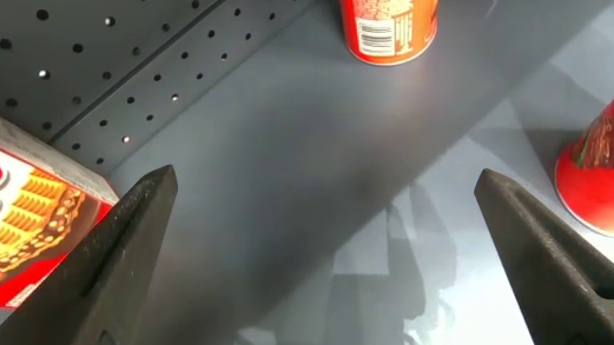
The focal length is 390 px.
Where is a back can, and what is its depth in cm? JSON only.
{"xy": [388, 19], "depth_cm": 23.8}
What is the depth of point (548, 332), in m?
0.087
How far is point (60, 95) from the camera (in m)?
0.235
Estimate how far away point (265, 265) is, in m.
0.246
